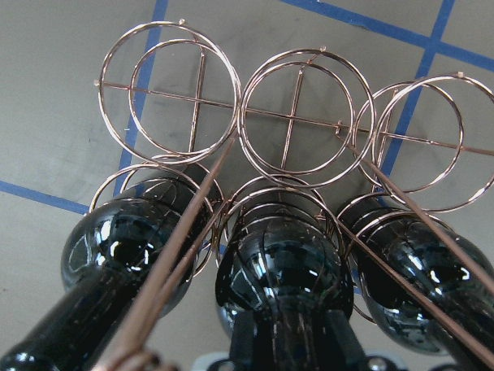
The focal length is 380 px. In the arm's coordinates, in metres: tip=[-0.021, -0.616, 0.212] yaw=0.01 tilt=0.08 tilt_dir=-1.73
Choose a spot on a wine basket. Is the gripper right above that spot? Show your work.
Wine basket: pixel (171, 80)
Going straight down, the gripper lands at: (277, 218)
Offset right in the picture ~ -0.095 m
Offset up in the picture ~ 0.131 m
Picture right, in the arm's axes = (cos(yaw), sin(yaw)) = (cos(0.01), sin(0.01)) = (1.000, 0.010)
Picture up, in the arm's axes = (-sin(yaw), cos(yaw)) = (-0.010, 1.000)
Move = offset right * picture right + offset up * picture up = -0.095 * (1.000, 0.010) + 0.131 * (-0.010, 1.000) = (-0.096, 0.130) m
Goal = tip + move = (-0.021, -0.616) + (-0.096, 0.130) = (-0.117, -0.486) m
Distance to move = sqrt((-0.096)**2 + 0.130**2) = 0.162 m
Lined up (within 0.02 m)? 0.162 >= 0.02, so no
